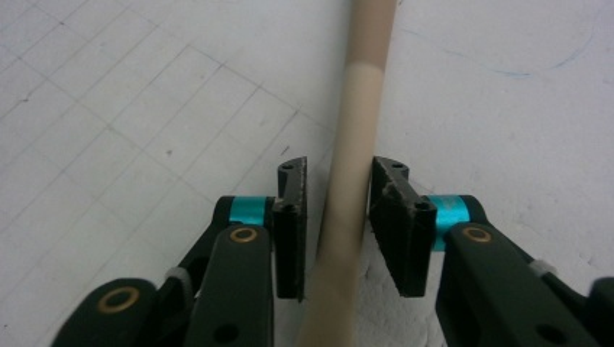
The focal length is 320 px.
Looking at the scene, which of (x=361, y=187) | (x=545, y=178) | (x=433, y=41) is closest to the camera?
(x=361, y=187)

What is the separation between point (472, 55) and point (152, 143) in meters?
0.134

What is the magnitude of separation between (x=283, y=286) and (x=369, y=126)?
0.171 feet

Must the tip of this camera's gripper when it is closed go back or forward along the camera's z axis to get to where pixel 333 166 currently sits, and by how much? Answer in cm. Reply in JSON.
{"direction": "back", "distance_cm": 1.9}

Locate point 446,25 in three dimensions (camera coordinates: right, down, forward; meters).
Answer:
(0.061, -0.064, 0.136)

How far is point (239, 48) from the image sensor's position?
135 mm

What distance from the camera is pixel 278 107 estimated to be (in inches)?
4.90

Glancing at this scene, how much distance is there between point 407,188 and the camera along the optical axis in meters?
0.076

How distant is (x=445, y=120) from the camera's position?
0.396 ft

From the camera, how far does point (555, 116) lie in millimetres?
120

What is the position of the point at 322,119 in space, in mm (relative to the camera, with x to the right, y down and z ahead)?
(6, -21, 122)

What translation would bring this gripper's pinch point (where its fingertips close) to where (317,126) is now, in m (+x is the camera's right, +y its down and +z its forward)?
(-0.005, -0.024, 0.009)

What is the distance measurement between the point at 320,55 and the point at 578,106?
4.05 inches

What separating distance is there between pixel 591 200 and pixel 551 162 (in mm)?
18

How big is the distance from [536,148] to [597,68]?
0.047 metres

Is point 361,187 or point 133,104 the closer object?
point 361,187

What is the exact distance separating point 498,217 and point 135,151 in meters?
0.135

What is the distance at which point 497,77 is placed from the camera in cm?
12.6

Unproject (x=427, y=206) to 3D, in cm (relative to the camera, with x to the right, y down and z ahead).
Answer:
(2.7, 0.7, 6.9)

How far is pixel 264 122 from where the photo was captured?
0.402 ft

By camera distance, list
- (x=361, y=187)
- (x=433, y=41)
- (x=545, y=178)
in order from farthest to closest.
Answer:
(x=433, y=41)
(x=545, y=178)
(x=361, y=187)

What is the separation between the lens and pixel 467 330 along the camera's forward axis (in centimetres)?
6.1

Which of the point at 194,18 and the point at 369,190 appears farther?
the point at 194,18

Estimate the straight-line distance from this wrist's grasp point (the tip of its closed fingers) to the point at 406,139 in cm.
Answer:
3.5

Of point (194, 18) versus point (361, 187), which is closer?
point (361, 187)

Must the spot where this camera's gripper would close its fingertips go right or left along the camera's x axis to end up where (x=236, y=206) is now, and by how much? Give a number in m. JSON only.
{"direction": "left", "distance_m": 0.026}

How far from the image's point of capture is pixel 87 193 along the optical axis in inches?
4.53
